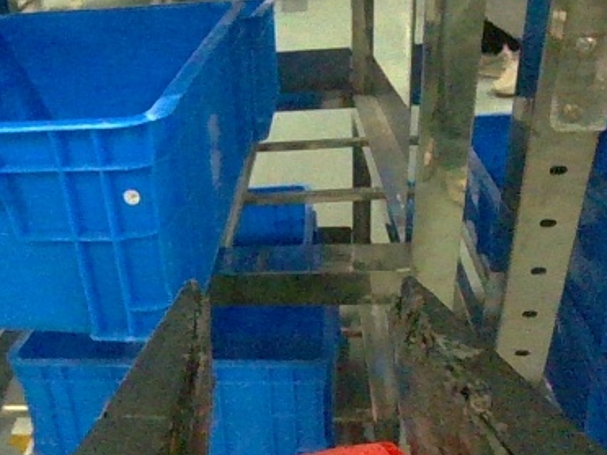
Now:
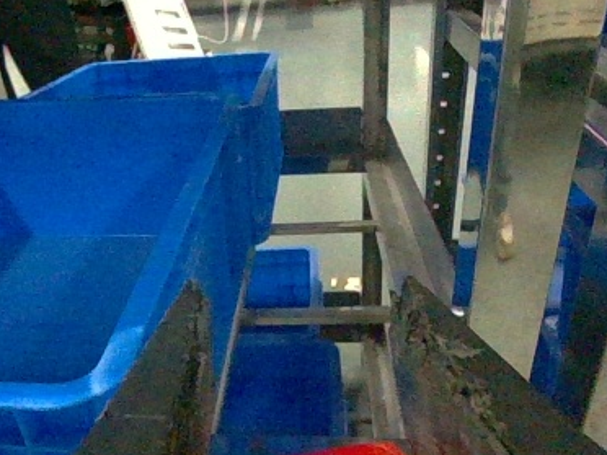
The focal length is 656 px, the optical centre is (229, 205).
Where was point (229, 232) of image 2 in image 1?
[235, 106]
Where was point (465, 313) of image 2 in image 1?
[417, 103]
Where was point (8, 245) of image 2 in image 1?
hidden
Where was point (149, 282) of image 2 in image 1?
[179, 82]
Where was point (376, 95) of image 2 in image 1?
[363, 34]
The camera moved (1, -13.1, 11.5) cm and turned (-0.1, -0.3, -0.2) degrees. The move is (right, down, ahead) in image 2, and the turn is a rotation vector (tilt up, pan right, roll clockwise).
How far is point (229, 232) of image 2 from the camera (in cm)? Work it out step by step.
Same point in image 1: (235, 106)
Lens distortion: small
With the camera's turn undone = (235, 106) rotated by (0.1, 0.3, 0.2) degrees = (239, 105)
Shift in y = 105 - 232 = -127 px
Pixels from centre = 105 - 205 = -100 px
Depth = (focal length × move down - pixels from centre × move ahead) / shift = (656 × (-13.1) - (-100) × 11.5) / (-127) = (-8593.6 - (-1150)) / (-127) = -7443.6 / (-127) = 58.6 cm
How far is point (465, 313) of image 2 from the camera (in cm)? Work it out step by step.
Same point in image 1: (417, 103)
Lens distortion: small
With the camera's turn undone = (417, 103) rotated by (0.1, 0.3, 0.2) degrees = (421, 102)
Shift in y = 102 - 313 = -211 px
Pixels from centre = 102 - 205 = -103 px
Depth = (focal length × move down - pixels from centre × move ahead) / shift = (656 × (-13.1) - (-103) × 11.5) / (-211) = (-8593.6 - (-1184.5)) / (-211) = -7409.1 / (-211) = 35.1 cm
